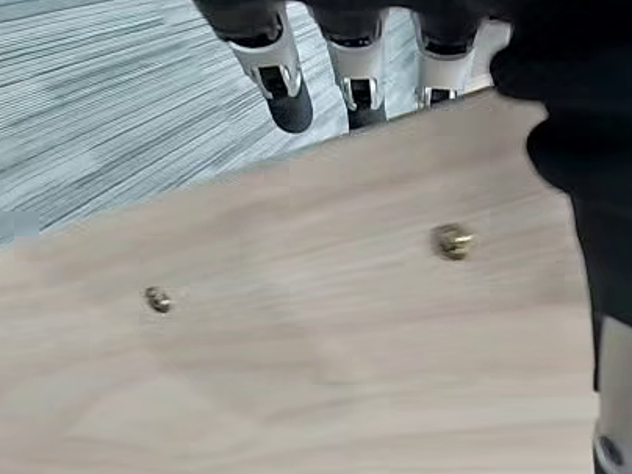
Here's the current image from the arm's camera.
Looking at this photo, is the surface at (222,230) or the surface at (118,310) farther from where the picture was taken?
The surface at (118,310), it's more distant.
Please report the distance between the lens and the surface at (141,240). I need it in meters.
Depth: 0.188 metres.
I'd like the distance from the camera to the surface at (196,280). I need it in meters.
Depth: 0.181 metres.
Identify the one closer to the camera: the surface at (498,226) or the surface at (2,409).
Looks like the surface at (498,226).
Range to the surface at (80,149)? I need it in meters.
About 0.822 metres from the camera.
